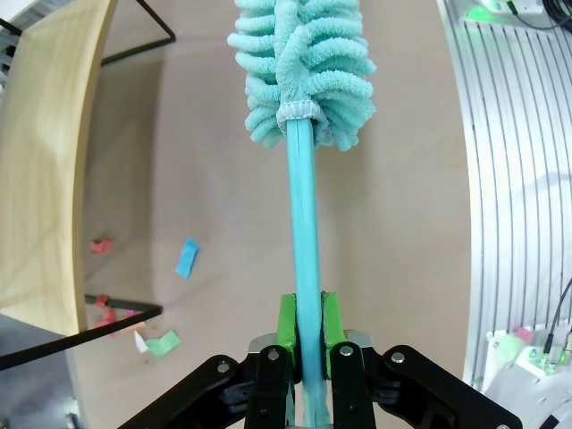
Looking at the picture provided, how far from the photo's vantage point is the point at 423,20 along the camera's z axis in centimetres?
36.6

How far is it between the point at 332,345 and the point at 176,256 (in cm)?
33.8

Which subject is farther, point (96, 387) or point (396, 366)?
point (96, 387)

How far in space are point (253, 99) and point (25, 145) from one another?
0.32 meters

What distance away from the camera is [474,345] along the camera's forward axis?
1.516 ft

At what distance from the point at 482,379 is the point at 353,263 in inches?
14.31

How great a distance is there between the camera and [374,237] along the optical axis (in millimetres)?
365

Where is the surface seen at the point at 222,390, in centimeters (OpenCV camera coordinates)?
(-2.2, 5.5, 9.4)

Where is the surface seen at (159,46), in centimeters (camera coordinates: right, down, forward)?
(-20.4, -27.2, 42.9)

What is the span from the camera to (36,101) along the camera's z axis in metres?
0.28

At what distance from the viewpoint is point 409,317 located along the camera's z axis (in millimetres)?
352

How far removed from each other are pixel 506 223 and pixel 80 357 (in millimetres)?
751

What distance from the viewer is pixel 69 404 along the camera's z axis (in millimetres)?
436

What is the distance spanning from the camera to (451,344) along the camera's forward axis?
34.1 cm

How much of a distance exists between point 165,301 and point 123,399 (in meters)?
0.20

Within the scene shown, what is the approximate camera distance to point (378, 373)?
9.8cm

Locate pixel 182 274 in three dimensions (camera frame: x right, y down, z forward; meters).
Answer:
(-0.139, 0.071, 0.401)

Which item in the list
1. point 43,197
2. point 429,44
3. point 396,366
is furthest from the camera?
point 429,44

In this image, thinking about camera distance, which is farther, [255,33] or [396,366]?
[255,33]

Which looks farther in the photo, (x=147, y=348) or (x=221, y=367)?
(x=147, y=348)

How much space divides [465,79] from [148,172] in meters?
0.55

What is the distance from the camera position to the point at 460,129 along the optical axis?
0.35 metres

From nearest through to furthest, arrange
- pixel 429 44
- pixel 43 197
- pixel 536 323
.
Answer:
pixel 43 197 < pixel 429 44 < pixel 536 323
